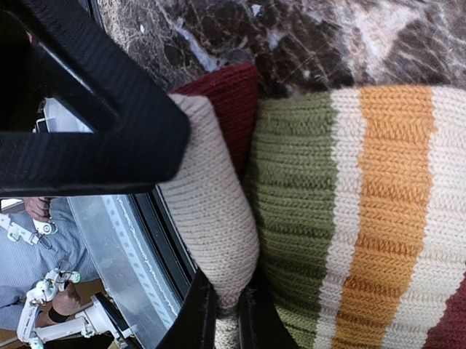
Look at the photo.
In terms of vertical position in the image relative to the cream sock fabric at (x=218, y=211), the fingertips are further down.
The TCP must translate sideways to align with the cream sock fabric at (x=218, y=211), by 0.3 centimetres to the left.
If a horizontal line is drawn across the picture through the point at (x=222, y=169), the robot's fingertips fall below it.
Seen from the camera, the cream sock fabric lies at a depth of 6.2 centimetres.
